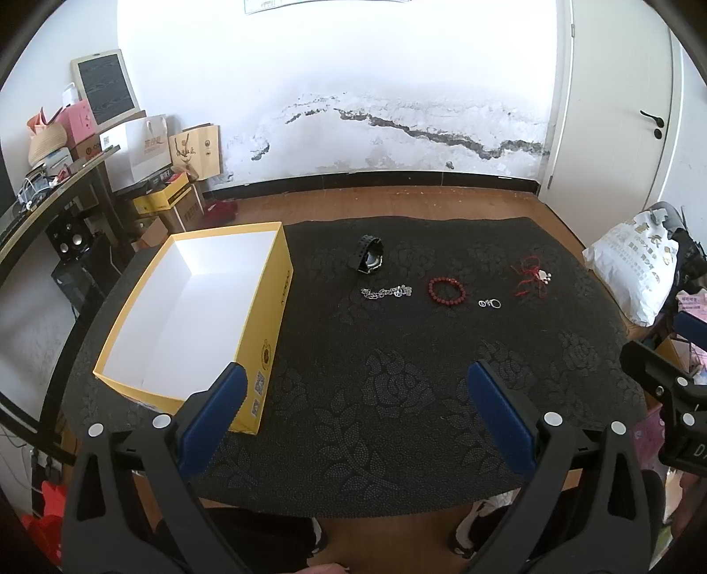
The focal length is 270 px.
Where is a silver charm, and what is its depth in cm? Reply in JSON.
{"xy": [401, 289], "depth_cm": 45.3}
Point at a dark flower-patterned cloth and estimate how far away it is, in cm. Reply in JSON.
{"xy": [371, 425], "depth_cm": 30.0}
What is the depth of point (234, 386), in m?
0.10
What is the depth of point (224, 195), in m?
1.66
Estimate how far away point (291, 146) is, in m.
1.48
